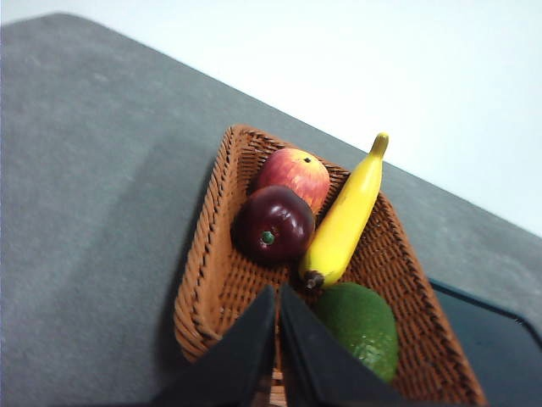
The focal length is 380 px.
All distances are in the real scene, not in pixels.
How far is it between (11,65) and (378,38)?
1.712 ft

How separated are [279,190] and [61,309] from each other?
6.57 inches

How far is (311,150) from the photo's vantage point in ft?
2.05

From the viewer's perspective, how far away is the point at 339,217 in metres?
0.35

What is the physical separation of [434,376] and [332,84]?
0.54m

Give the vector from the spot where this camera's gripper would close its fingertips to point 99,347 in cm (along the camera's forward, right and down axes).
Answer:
(9.0, -9.9, 4.9)

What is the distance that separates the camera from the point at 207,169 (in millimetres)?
419

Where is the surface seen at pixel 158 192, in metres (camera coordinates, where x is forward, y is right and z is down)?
(0.346, -0.107, -0.010)

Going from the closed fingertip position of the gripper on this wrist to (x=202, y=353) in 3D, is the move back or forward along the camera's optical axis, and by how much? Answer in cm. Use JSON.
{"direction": "forward", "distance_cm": 5.2}

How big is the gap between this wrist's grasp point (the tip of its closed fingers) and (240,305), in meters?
0.16

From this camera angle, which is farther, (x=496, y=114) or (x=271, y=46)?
(x=496, y=114)

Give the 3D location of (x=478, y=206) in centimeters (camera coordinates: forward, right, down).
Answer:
(83.7, 43.6, 0.5)

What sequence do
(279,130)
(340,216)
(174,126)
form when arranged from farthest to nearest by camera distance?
(279,130)
(174,126)
(340,216)

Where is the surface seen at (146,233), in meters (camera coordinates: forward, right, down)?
(0.299, -0.101, 0.023)

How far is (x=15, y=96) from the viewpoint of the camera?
0.36 m

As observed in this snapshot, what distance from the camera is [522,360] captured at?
0.42 meters

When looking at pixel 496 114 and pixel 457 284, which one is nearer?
pixel 457 284

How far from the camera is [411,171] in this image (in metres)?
0.79

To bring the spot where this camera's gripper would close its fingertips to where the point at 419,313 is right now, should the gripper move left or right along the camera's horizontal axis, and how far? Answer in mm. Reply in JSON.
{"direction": "right", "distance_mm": 108}

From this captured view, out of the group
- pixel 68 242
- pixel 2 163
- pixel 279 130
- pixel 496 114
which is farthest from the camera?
pixel 496 114

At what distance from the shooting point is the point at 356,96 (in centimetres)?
69.5

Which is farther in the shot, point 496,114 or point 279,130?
point 496,114

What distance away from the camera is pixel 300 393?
0.08m

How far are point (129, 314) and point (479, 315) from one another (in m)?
0.40

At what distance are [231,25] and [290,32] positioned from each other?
9.7 cm

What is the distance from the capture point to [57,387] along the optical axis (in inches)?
7.39

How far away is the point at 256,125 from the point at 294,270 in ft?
1.06
